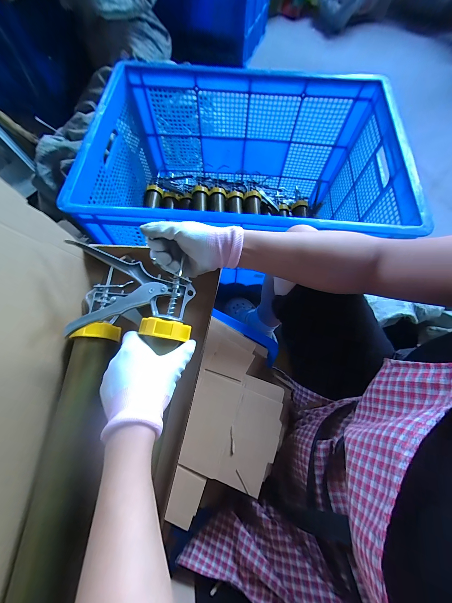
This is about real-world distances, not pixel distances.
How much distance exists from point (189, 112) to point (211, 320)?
80.7 centimetres

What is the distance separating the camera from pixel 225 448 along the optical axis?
33.7cm

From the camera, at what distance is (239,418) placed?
0.349 m

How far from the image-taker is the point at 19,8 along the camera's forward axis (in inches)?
35.12

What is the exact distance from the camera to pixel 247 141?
2.972 ft

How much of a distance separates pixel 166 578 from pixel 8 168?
1.635 meters

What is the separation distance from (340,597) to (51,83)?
6.458 feet

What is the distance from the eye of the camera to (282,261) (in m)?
0.334

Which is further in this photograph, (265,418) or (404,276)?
(265,418)

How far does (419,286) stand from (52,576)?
538mm

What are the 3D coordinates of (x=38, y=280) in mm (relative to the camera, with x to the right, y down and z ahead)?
(-255, -28, 310)

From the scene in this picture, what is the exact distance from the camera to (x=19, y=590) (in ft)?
0.770

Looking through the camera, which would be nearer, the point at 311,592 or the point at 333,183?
the point at 311,592

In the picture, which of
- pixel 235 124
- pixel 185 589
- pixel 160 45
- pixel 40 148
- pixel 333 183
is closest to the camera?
pixel 185 589

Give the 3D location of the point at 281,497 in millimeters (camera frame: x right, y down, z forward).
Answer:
(85, 303, 351)

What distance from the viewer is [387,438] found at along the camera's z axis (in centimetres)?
18.7

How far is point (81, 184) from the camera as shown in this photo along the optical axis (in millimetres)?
529

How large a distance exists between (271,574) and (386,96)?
1098 millimetres

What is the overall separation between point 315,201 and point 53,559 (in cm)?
125.0

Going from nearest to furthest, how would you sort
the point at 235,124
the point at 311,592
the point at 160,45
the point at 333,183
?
the point at 311,592, the point at 235,124, the point at 333,183, the point at 160,45

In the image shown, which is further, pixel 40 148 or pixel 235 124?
pixel 235 124

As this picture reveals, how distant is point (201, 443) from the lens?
13.38 inches

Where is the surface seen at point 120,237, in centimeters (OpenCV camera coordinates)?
(-26.8, -16.4, 57.9)
